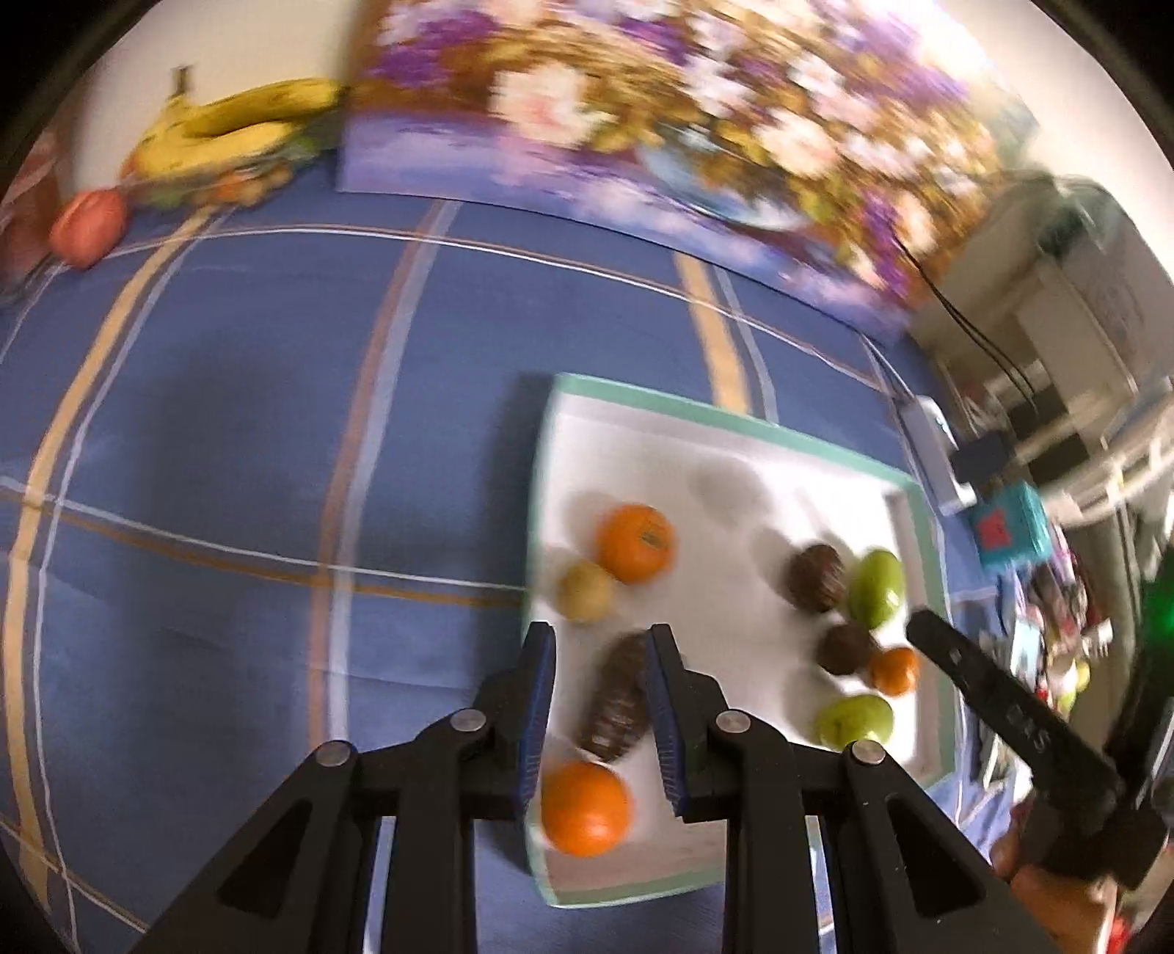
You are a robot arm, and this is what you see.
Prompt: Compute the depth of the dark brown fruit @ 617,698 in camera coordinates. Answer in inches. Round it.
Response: Somewhere near 6 in.

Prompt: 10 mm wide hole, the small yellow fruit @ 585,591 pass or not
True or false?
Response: False.

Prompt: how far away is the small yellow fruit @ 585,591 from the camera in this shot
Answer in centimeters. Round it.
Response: The depth is 18 cm.

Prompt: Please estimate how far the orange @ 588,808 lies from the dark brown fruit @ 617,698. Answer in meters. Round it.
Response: My estimate is 0.04 m.

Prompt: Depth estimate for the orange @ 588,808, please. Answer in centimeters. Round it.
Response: I'd say 13 cm.

